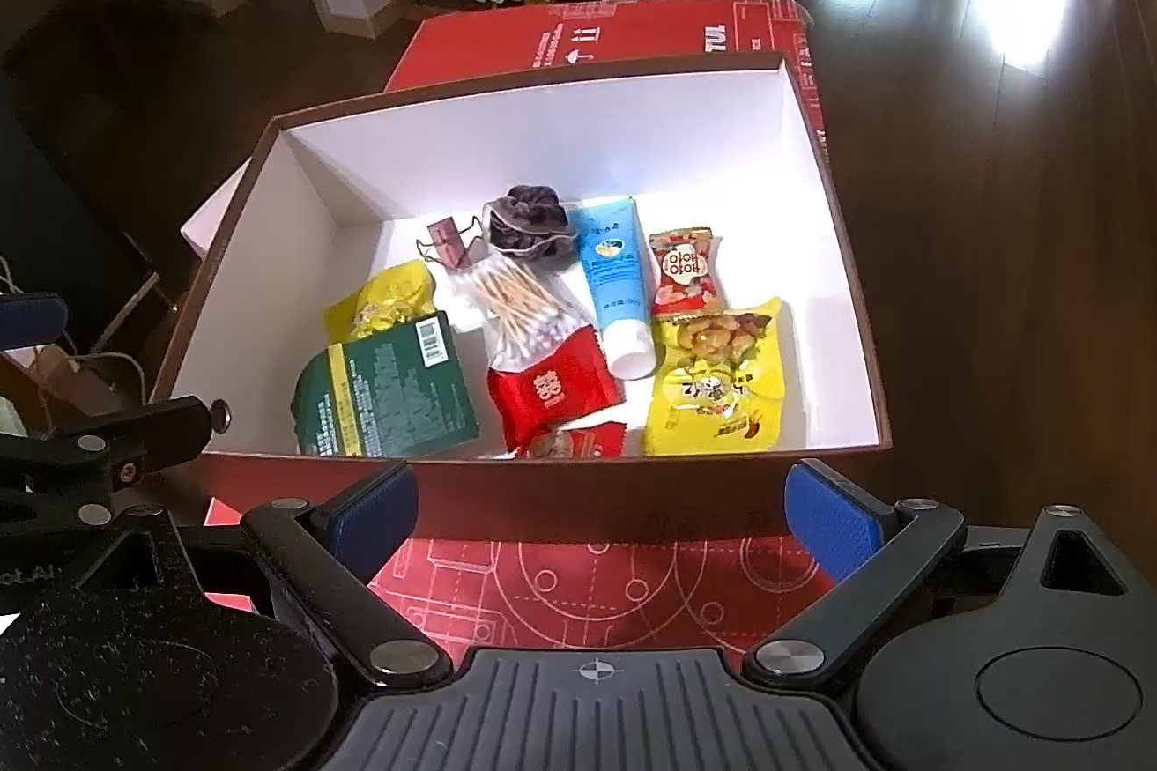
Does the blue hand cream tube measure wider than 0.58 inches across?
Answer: yes
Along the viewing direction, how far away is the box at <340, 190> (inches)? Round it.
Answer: approximately 18 inches
